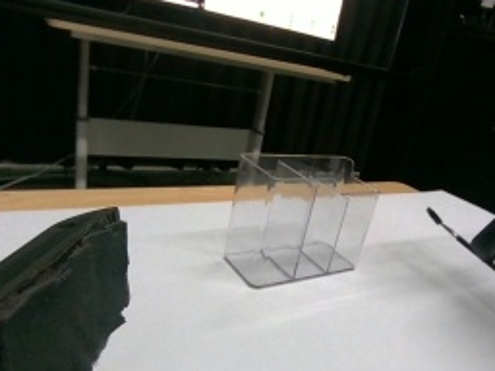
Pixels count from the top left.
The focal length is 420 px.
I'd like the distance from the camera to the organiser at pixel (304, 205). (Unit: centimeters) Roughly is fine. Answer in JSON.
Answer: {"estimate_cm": 35}
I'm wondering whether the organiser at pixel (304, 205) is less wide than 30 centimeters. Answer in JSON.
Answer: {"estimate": true}
